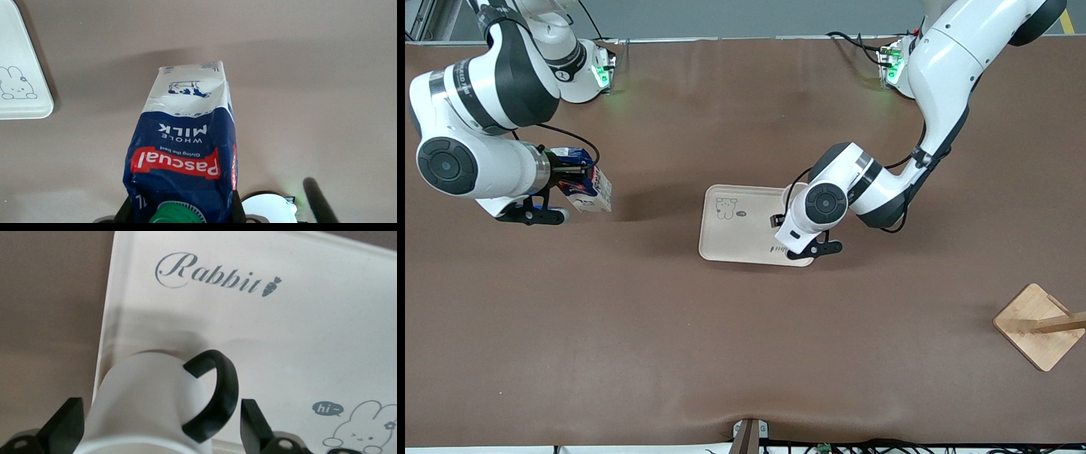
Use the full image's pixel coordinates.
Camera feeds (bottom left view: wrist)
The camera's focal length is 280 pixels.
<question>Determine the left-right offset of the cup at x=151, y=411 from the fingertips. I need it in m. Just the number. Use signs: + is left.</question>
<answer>0.005</answer>
